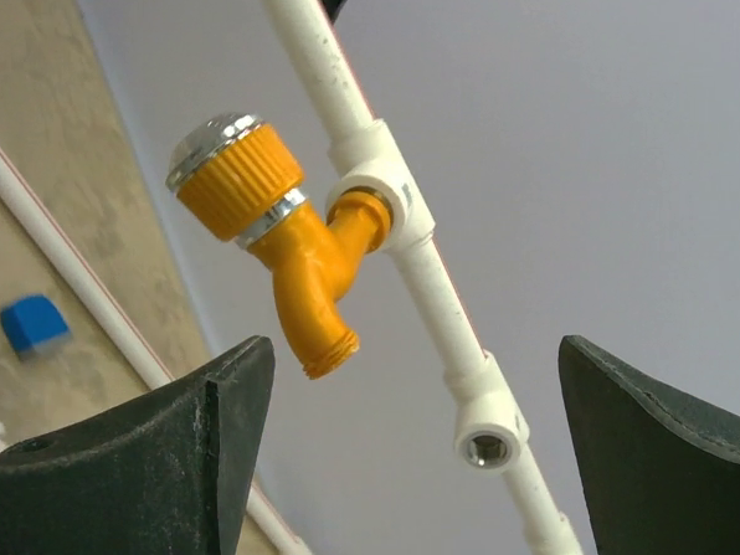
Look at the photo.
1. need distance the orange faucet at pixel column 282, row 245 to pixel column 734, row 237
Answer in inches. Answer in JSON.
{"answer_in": 21.7}
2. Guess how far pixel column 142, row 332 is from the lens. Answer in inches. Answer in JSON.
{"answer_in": 24.8}
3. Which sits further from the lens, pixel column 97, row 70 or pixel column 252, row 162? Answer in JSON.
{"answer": "pixel column 97, row 70"}
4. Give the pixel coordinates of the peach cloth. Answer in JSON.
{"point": null}
